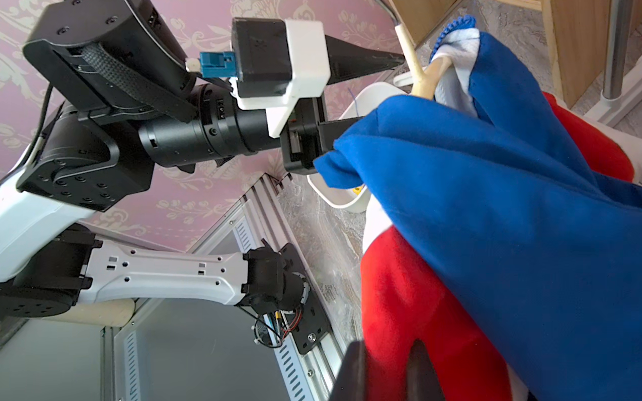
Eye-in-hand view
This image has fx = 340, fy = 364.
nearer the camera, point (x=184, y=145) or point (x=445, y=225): Point (x=445, y=225)
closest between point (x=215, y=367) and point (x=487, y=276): Point (x=487, y=276)
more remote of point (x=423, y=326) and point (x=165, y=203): Point (x=165, y=203)
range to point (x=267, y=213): 33 in
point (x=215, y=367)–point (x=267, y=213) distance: 12 in
